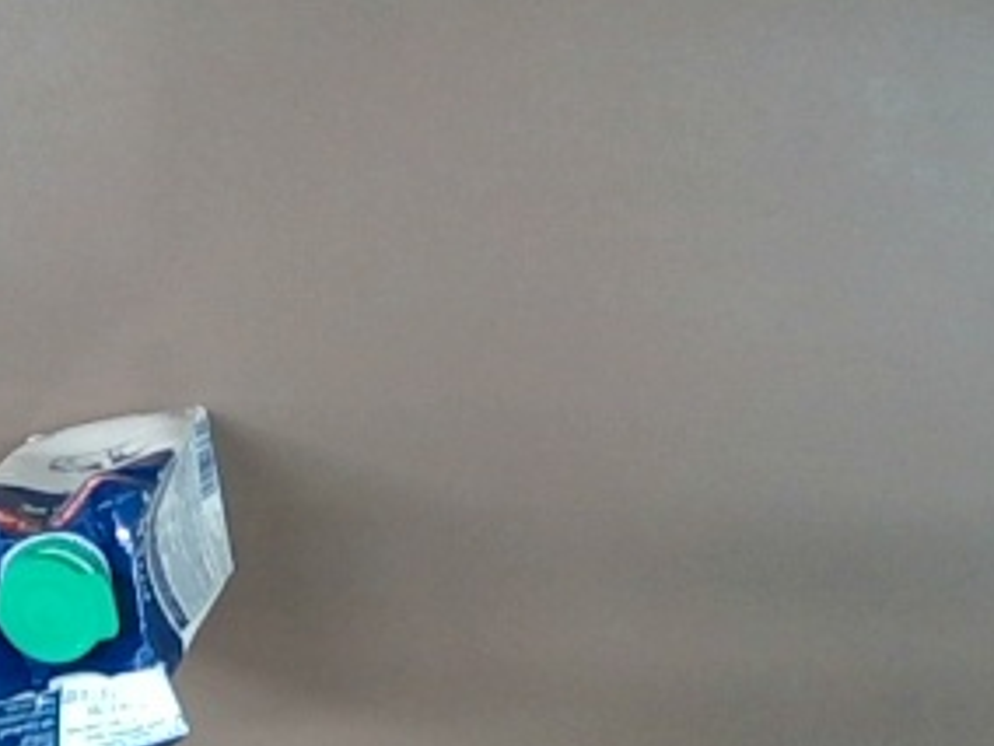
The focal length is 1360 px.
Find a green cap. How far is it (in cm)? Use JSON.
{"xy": [57, 583], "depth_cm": 34.9}
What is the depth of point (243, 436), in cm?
55.2
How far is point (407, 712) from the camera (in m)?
0.56
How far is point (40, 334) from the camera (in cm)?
55.0
